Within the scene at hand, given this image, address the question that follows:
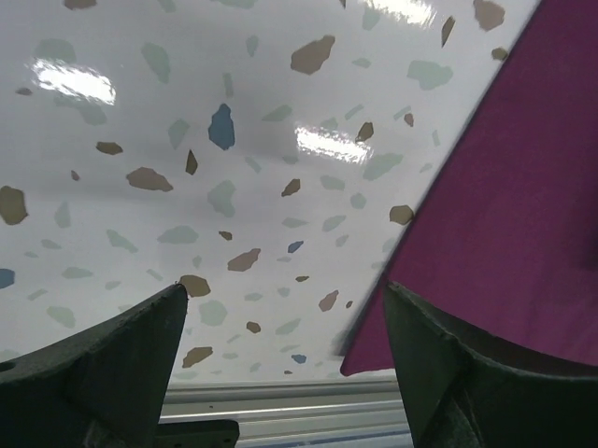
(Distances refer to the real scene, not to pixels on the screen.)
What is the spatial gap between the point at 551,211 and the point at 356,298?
0.158 meters

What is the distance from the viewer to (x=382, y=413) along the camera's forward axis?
379 millimetres

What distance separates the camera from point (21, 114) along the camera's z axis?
5.78 inches

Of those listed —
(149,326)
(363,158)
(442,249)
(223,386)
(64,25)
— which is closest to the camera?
(149,326)

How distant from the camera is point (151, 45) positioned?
0.477ft

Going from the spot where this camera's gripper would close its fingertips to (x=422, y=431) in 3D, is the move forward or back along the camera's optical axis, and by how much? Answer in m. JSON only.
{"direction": "back", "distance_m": 0.045}

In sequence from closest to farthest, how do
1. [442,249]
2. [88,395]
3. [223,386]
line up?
[88,395], [442,249], [223,386]

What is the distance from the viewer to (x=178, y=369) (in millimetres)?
258

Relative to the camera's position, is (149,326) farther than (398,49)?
No

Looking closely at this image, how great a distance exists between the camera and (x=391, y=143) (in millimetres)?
200

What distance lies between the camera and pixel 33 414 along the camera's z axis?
0.204ft

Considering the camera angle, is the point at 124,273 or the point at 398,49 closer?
the point at 398,49

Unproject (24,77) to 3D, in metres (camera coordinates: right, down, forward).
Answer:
(-0.109, -0.058, 0.140)

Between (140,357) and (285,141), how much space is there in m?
0.119

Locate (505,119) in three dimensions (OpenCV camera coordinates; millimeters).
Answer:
(115, -62, 208)

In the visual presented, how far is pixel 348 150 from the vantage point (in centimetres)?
19.6

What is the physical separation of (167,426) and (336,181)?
24.2 cm

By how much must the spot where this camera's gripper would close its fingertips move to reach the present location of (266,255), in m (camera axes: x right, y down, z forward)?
(-0.015, -0.007, 0.073)

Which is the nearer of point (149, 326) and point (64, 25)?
point (149, 326)

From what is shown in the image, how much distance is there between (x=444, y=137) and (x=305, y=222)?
9.3cm

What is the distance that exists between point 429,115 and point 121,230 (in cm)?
17.4

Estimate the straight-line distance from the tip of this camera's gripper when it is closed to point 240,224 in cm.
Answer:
6.8

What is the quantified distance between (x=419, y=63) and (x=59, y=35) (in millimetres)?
155

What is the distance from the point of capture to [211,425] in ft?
1.010

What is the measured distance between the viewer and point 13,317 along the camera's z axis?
0.199 m

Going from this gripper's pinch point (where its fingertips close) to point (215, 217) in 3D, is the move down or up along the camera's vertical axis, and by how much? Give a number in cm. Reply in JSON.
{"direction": "up", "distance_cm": 3.0}

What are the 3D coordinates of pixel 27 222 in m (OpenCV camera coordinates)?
(-0.132, -0.002, 0.172)
